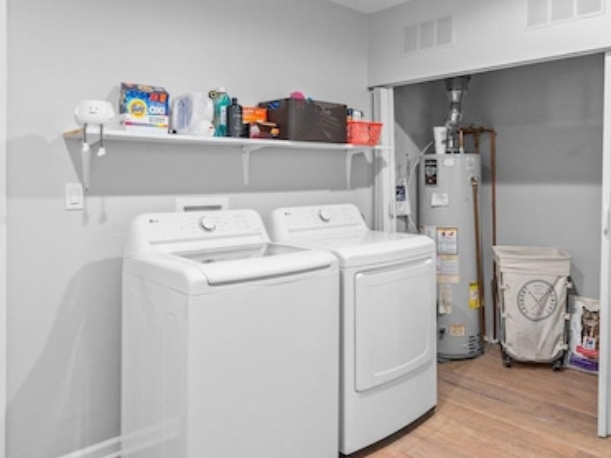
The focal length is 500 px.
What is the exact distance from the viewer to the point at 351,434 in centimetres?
233

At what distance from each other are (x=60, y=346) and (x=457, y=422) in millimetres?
1929

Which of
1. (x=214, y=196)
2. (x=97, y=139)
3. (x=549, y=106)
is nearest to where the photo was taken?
(x=97, y=139)

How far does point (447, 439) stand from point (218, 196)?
1692 millimetres

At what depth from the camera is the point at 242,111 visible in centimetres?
260

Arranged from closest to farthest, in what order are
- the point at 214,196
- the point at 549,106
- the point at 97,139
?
the point at 97,139, the point at 214,196, the point at 549,106

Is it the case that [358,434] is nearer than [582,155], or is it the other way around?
[358,434]

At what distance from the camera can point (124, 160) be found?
2.44 metres

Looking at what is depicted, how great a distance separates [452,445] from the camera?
2421mm

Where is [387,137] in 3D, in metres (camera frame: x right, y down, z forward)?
(0.59, -0.65, 3.44)

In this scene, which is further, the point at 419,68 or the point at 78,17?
the point at 419,68

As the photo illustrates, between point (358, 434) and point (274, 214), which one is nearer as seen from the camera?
point (358, 434)

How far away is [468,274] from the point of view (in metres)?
3.43

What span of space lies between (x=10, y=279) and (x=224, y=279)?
0.98m

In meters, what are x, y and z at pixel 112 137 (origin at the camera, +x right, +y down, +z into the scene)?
(-0.85, -0.41, 2.31)

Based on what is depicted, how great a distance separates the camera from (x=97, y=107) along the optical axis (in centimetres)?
207

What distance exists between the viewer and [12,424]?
7.33ft

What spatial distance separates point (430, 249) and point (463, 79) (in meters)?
1.52

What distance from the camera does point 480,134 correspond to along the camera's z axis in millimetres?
3724

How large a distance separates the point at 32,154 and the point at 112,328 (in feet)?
2.77

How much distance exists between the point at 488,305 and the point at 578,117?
153cm

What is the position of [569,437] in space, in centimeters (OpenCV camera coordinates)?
(129, 101, 239)

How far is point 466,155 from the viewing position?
11.2 ft
